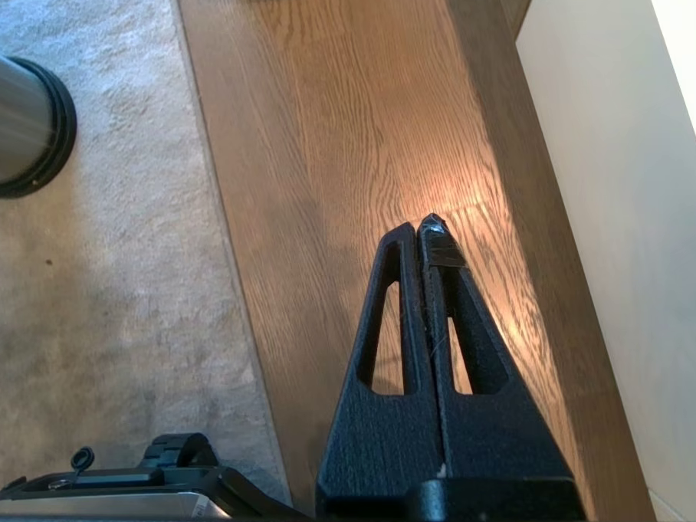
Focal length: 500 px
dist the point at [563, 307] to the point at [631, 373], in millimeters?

Around 177 millimeters.

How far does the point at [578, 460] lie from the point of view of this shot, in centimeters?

Around 68.5 centimeters.

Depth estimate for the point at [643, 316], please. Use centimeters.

Around 46.3 centimeters.

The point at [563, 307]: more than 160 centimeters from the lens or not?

No.

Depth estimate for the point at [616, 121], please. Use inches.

Around 16.2 inches.

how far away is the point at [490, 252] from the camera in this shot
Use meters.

Around 0.720 meters.

